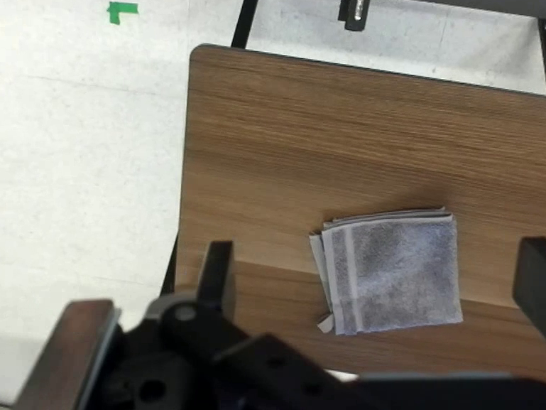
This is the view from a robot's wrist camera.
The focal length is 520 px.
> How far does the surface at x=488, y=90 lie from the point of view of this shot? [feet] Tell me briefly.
Roughly 2 ft from the viewpoint.
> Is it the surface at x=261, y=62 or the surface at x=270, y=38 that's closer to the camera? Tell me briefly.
the surface at x=261, y=62
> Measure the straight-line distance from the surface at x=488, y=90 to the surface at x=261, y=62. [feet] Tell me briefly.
They're about 1 ft apart.
